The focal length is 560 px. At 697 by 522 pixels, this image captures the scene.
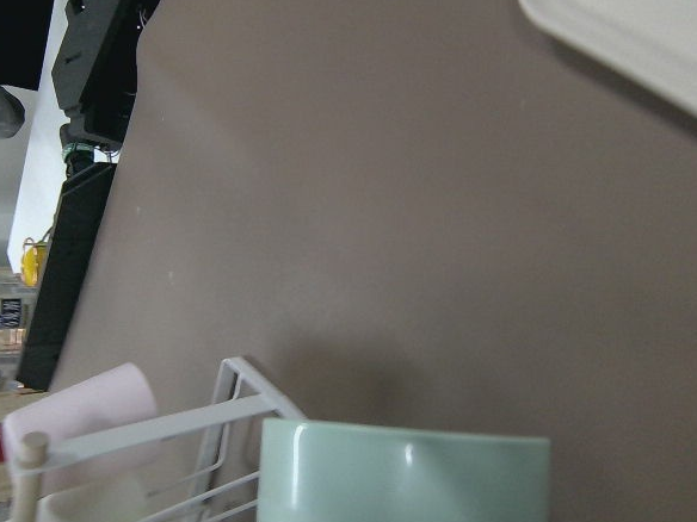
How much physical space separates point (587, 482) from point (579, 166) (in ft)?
0.48

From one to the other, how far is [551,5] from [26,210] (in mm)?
1295

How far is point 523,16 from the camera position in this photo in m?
0.28

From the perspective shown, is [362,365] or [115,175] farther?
[115,175]

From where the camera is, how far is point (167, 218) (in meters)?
0.55

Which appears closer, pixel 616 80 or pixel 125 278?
pixel 616 80

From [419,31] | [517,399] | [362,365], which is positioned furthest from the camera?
[362,365]

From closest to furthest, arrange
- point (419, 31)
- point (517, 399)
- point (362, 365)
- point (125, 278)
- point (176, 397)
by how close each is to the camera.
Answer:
point (517, 399) → point (419, 31) → point (362, 365) → point (176, 397) → point (125, 278)

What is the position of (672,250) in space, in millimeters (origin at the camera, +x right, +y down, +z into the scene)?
(134, -4, 230)

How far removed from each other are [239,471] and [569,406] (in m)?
0.30

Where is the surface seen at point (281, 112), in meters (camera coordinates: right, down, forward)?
(-0.051, -0.112, 0.418)

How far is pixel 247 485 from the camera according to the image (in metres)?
0.45

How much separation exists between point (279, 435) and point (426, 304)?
167 millimetres

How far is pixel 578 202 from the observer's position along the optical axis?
258mm

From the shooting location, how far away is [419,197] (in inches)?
12.79

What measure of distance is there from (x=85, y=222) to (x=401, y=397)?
0.50 metres

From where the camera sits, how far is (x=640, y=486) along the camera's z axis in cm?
23.9

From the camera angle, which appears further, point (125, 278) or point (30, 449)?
point (125, 278)

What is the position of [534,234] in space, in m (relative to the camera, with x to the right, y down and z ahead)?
(0.091, -0.013, 0.274)

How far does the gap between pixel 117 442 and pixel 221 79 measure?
0.997 ft

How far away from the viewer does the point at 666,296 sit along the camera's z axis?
0.23 metres

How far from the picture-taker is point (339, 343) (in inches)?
14.75

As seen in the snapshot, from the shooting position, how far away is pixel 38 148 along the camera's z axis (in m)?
1.18
